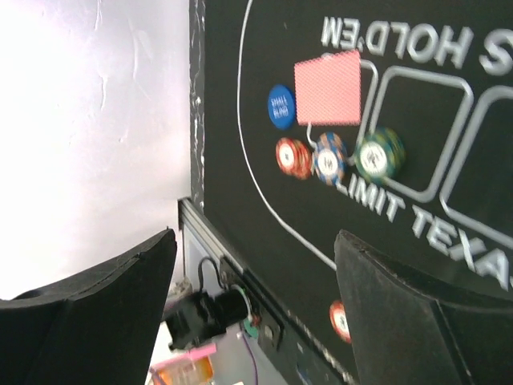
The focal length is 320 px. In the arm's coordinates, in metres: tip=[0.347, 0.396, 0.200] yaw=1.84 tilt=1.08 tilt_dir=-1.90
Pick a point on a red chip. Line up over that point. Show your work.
Red chip: pixel (337, 312)
Where the gripper would land: (446, 180)
Offset right in the image ≈ -0.076 m
Offset up in the image ≈ -0.171 m
Image right, in the arm's axes = (cos(yaw), sin(yaw)) = (cos(1.84), sin(1.84)) = (-0.266, 0.964)
Image up, in the arm's axes = (-sin(yaw), cos(yaw)) = (-0.964, -0.266)
Move = offset right × image right + offset up × image up = -0.076 × (-0.266, 0.964) + (-0.171) × (-0.964, -0.266) = (0.185, -0.028) m
New position = tip + move = (0.347, 0.396) + (0.185, -0.028) = (0.532, 0.368) m
Distance to move = √(0.185² + (-0.028)²) = 0.187 m
Lined up before the move (within 0.02 m)? 0.187 ≥ 0.02, so no
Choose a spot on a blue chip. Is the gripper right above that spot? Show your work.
Blue chip: pixel (280, 102)
Where the gripper would land: (446, 180)
Offset right in the image ≈ -0.199 m
Offset up in the image ≈ 0.049 m
Image right, in the arm's axes = (cos(yaw), sin(yaw)) = (cos(1.84), sin(1.84)) = (-0.266, 0.964)
Image up, in the arm's axes = (-sin(yaw), cos(yaw)) = (-0.964, -0.266)
Move = offset right × image right + offset up × image up = -0.199 × (-0.266, 0.964) + 0.049 × (-0.964, -0.266) = (0.006, -0.205) m
New position = tip + move = (0.347, 0.396) + (0.006, -0.205) = (0.353, 0.191) m
Distance to move = √(0.006² + (-0.205)²) = 0.205 m
Lined up (within 0.02 m)? 0.205 ≥ 0.02, so no
